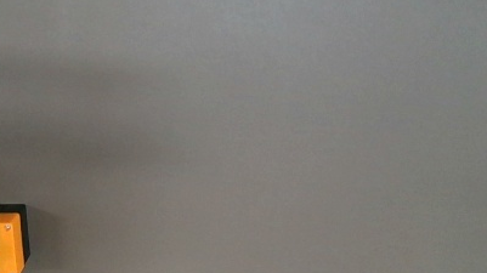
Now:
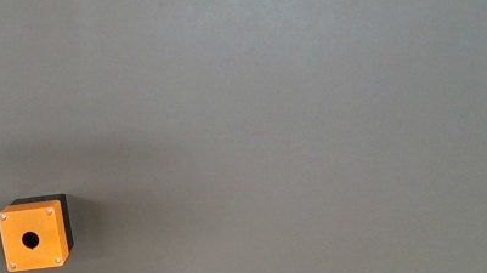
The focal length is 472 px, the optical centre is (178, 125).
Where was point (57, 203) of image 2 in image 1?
[16, 216]
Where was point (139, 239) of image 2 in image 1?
[96, 254]
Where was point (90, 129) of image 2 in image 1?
[56, 143]
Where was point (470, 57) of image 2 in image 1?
[439, 109]
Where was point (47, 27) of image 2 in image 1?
[19, 35]
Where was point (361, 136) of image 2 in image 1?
[325, 174]
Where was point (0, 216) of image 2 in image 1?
out of view
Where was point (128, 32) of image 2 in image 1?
[103, 49]
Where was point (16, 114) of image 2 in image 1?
out of view
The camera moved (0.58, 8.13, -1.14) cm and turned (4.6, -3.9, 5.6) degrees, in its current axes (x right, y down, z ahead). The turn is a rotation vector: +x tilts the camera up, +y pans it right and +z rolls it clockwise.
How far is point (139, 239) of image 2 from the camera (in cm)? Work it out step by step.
In image 1: (96, 254)
Lens distortion: small
Corrected for the turn = (96, 254) rotated by (-4.6, 3.9, -5.6) degrees = (142, 300)
Shift in y = 300 - 239 = 61 px
Pixels from centre = 300 - 125 = 175 px
Depth = (focal length * move down - pixels from centre * move ahead) / shift = (472 * 8.13 - 175 * (-1.14)) / 61 = (3837.36 - (-199.5)) / 61 = 4036.86 / 61 = 66.2 cm
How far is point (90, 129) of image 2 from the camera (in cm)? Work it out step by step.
In image 1: (56, 143)
Lens distortion: small
Corrected for the turn = (56, 143) rotated by (-4.6, 3.9, -5.6) degrees = (93, 191)
Shift in y = 191 - 129 = 62 px
Pixels from centre = 191 - 125 = 66 px
Depth = (focal length * move down - pixels from centre * move ahead) / shift = (472 * 8.13 - 66 * (-1.14)) / 62 = (3837.36 - (-75.24)) / 62 = 3912.6 / 62 = 63.1 cm
